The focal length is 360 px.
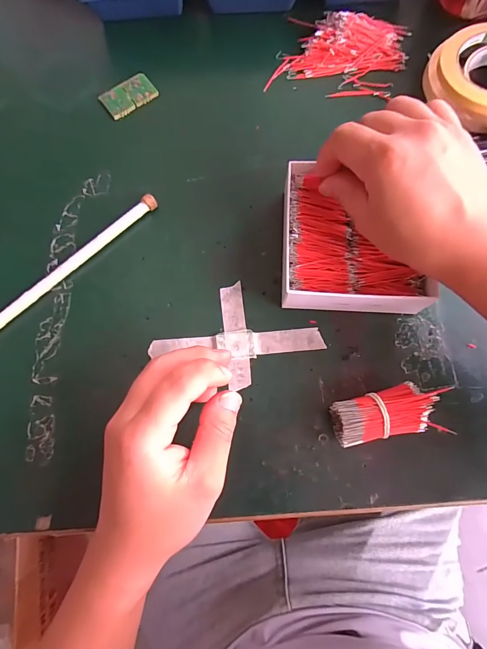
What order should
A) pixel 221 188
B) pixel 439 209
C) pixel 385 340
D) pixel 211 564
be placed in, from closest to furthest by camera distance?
pixel 439 209 < pixel 385 340 < pixel 221 188 < pixel 211 564

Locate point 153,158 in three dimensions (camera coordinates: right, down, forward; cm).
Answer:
(-8.4, -15.7, 33.4)

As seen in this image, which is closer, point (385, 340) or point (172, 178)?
point (385, 340)

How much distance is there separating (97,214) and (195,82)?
0.554 ft

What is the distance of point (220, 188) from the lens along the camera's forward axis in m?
0.324

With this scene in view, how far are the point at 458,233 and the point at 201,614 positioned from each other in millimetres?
415

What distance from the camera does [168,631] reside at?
0.352m

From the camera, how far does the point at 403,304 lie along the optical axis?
268mm

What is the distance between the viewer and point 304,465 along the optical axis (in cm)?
26.8

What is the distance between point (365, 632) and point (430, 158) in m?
0.394

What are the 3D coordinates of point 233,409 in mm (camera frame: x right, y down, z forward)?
(-7, 56, 236)

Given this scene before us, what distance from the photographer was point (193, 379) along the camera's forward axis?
0.691 feet

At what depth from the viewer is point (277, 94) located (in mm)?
348

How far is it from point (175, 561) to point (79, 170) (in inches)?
16.46

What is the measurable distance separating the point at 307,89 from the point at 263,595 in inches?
20.15

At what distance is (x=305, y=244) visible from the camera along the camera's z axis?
280 mm

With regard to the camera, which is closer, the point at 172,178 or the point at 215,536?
the point at 172,178

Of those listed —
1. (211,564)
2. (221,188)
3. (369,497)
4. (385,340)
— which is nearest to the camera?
(369,497)

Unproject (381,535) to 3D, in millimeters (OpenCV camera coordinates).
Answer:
(152, 232, 391)

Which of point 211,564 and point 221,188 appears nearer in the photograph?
point 221,188

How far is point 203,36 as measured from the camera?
1.238 ft

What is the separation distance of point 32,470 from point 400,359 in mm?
296

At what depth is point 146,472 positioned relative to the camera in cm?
19.8
